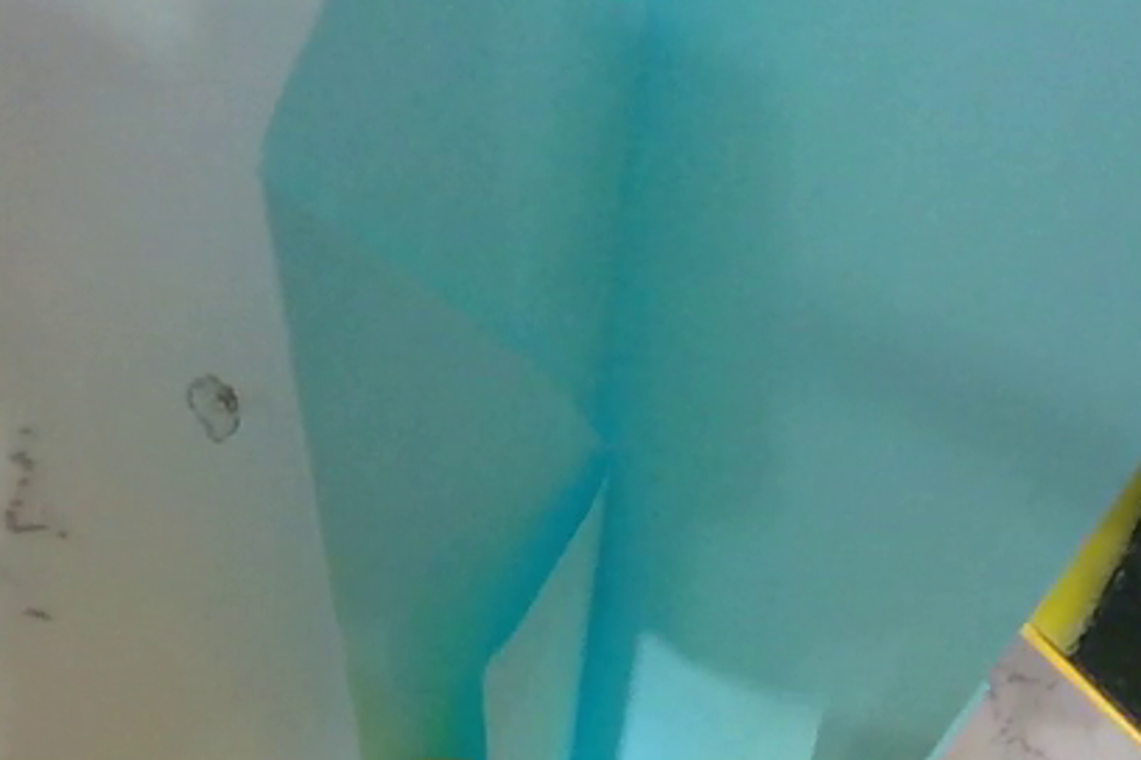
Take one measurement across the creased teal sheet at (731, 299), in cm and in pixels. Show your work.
Actual size ≈ 8.1 cm
Endpoints: (328, 10), (1075, 546)
Size in the image = √((1075 − 328)² + (546 − 10)²) = 919 px
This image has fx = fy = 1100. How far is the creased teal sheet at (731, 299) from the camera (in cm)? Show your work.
Depth = focal length × actual size ÷ size in the image = 1100 × 8.1 ÷ 919 = 9.7 cm
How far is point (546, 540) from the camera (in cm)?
10.7
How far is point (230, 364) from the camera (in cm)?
8.7
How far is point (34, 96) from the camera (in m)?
0.075
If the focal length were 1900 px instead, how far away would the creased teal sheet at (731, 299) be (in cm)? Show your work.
Depth = focal length × actual size ÷ size in the image = 1900 × 8.1 ÷ 919 = 16.7 cm
